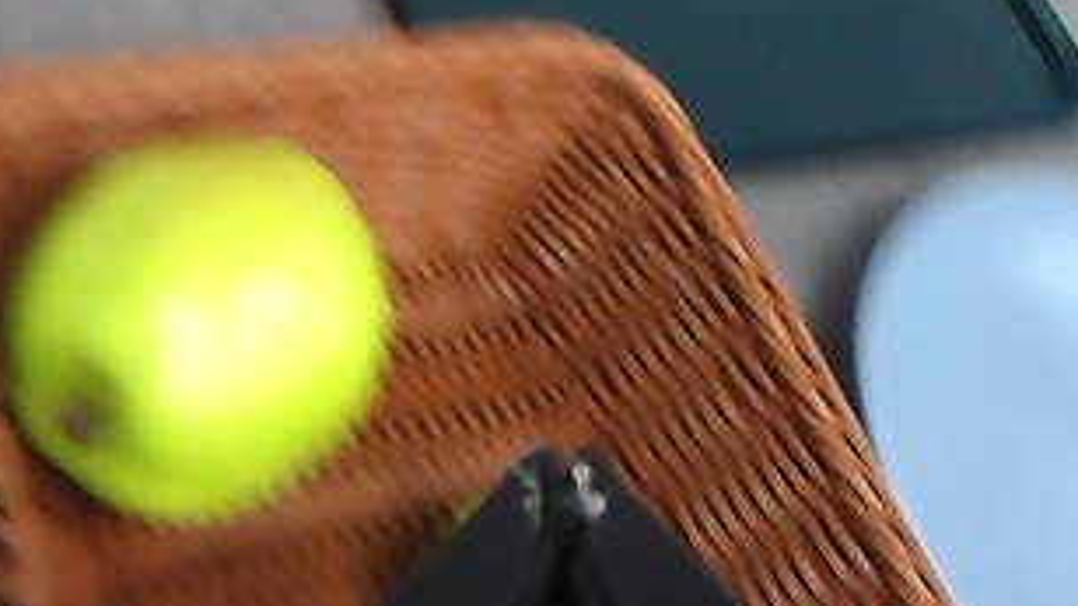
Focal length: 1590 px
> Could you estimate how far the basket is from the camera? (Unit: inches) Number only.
16.2
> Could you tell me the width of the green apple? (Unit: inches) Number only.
3.0
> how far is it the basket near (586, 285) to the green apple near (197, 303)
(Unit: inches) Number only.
5.4
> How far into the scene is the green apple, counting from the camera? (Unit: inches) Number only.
11.7
